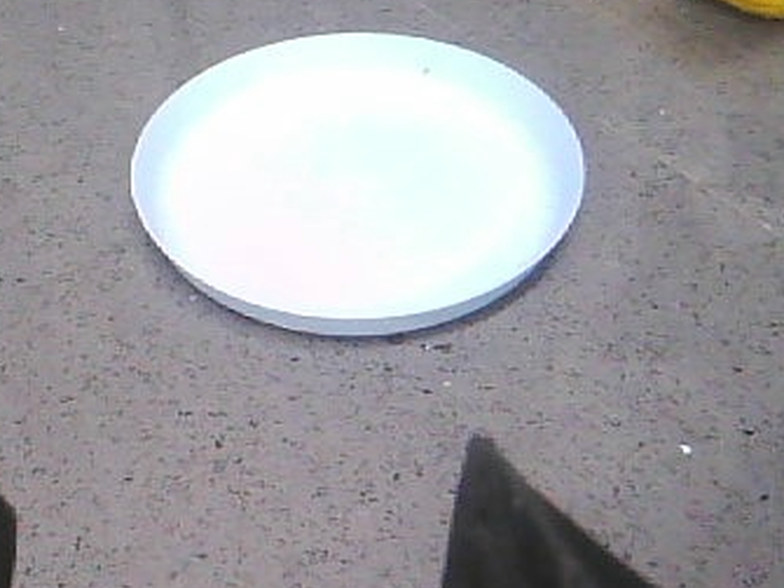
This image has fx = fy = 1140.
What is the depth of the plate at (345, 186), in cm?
45.4
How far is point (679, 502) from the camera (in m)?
0.365
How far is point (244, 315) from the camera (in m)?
0.436
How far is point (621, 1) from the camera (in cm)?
57.4
